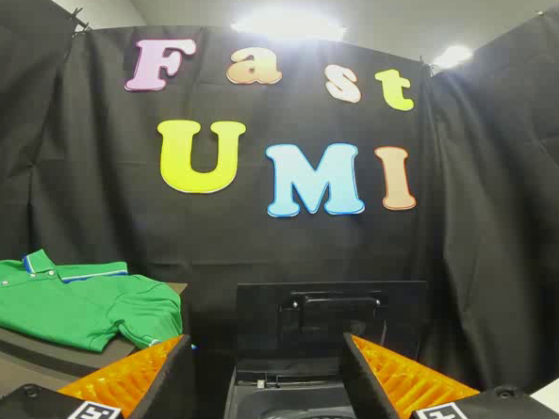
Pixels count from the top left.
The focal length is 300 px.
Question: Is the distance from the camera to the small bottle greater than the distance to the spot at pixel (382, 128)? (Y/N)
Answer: No small bottle in view, so I can't say.

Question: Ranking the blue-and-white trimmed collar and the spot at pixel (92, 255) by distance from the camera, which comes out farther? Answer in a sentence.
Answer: Measured from the camera, the farther of the blue-and-white trimmed collar and the spot at pixel (92, 255) is the spot at pixel (92, 255).

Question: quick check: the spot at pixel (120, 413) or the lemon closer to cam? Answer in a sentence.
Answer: I can't find the lemon in this picture.

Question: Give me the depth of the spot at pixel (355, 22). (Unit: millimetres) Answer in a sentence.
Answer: The depth at the spot at pixel (355, 22) is 1829 mm.

